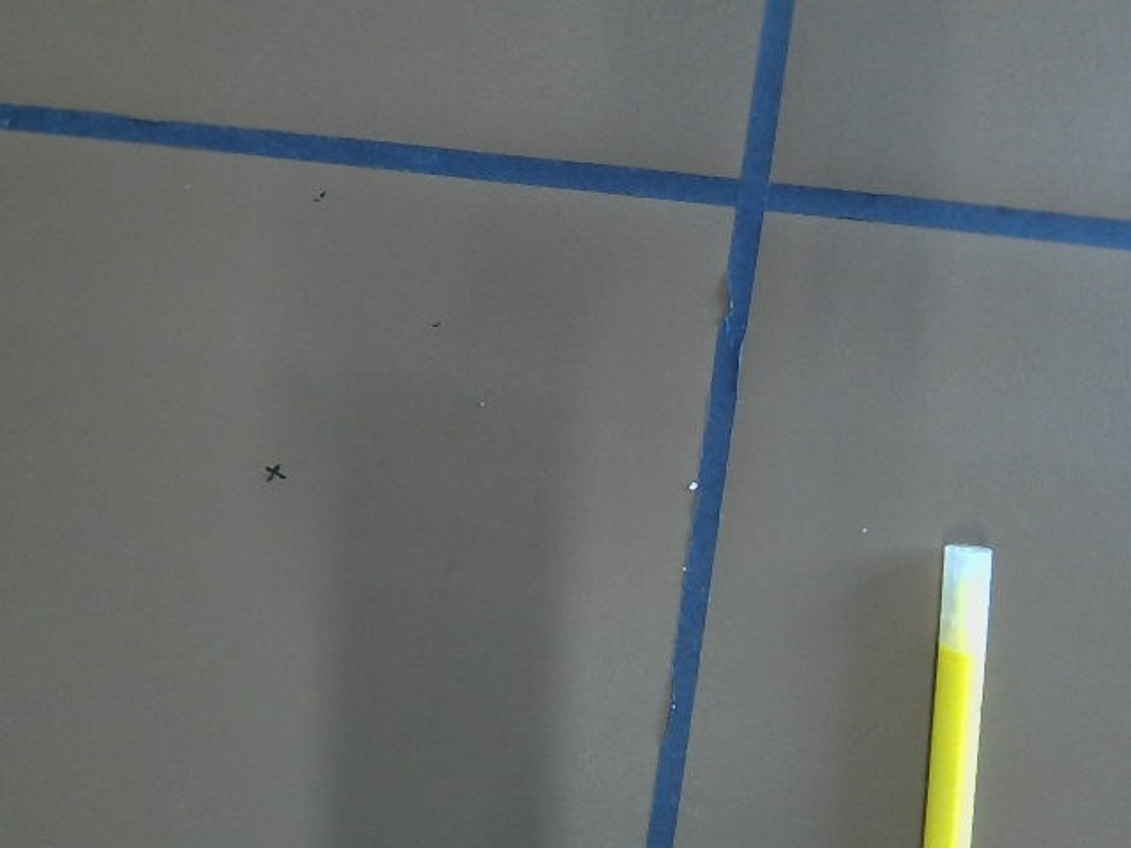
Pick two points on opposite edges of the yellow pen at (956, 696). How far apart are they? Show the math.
Physical span ≈ 1.6 cm
Edges: (935, 695), (981, 699)
Apparent span = √((981 − 935)² + (699 − 695)²) = 46 px
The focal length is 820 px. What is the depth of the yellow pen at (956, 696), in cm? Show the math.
Distance = focal length × physical span / apparent span = 820 × 1.6 / 46 = 28.5 cm
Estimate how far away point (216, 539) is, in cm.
31.9
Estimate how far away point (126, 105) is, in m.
0.312
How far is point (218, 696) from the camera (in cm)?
32.3
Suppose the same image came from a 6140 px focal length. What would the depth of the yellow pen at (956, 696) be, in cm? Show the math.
Distance = focal length × physical span / apparent span = 6140 × 1.6 / 46 = 213.6 cm
